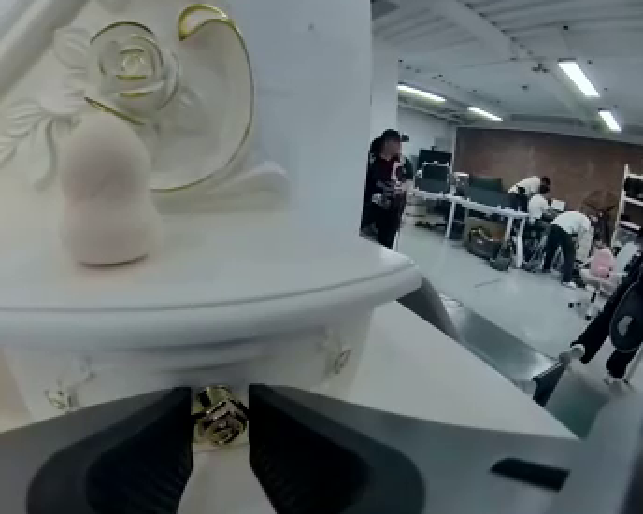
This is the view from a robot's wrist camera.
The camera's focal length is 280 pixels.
Q1. Locate the drawer and estimate the distance from the camera (millimetres).
A1. (156,365), 87 mm

Q2. Need depth of the spot at (257,316) from the camera. I need it in millimetres. Tell me briefly.
A2. It's 80 mm away.

Q3. Is it the case that the spot at (445,73) lies farther from the camera than the spot at (470,301)? True or false?
A3. True

